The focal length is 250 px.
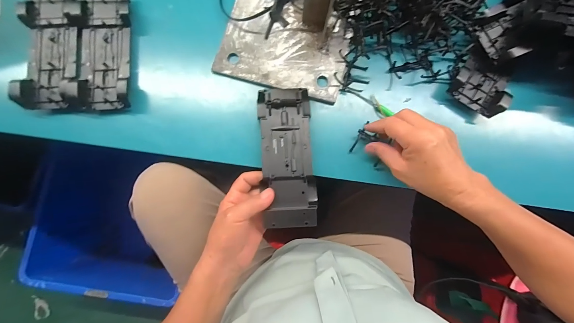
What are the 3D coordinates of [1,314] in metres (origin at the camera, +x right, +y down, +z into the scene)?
(-1.271, 0.682, 1.106)

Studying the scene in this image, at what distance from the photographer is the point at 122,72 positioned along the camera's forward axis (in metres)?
0.37

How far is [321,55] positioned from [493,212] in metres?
0.30

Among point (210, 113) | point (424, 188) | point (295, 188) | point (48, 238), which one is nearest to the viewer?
point (424, 188)

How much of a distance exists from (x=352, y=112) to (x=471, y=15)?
214 millimetres

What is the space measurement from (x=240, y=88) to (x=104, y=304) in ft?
3.96

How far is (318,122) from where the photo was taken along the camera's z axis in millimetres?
378

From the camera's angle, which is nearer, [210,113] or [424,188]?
[424,188]

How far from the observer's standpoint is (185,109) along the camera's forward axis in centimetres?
37.4

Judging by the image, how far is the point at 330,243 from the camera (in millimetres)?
423

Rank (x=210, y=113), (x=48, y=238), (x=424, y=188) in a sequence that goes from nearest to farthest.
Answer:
(x=424, y=188) < (x=210, y=113) < (x=48, y=238)

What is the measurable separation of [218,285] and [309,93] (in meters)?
0.29

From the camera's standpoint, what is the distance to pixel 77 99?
34.9 centimetres

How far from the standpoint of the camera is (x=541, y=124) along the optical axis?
1.404 ft

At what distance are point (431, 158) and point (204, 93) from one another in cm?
31.9

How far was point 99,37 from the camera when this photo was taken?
37.6cm

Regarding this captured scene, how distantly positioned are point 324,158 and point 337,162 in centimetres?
2.0

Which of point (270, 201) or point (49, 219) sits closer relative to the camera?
point (270, 201)

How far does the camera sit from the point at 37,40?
1.215 feet

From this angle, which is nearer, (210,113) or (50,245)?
(210,113)

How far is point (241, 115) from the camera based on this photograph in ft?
1.22

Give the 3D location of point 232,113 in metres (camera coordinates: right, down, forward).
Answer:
(-0.083, -0.073, 0.375)

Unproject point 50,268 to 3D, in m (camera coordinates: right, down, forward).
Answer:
(-0.757, 0.343, 0.794)
